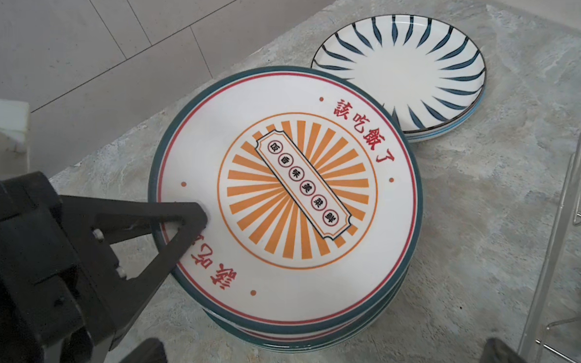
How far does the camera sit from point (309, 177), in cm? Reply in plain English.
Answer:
About 24.2cm from the camera.
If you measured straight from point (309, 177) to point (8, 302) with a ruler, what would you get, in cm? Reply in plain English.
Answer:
I get 16.7cm.
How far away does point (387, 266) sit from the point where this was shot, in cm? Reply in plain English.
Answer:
Looks like 20.2cm.
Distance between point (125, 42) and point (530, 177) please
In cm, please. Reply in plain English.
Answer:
~50.0cm
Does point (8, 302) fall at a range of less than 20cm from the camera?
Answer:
Yes.
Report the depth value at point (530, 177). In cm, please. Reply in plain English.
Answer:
The camera is 30.3cm from point (530, 177).
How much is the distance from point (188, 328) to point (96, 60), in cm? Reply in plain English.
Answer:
Estimated: 33.8cm.
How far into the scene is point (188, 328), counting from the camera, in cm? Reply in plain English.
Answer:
Depth: 28.9cm.
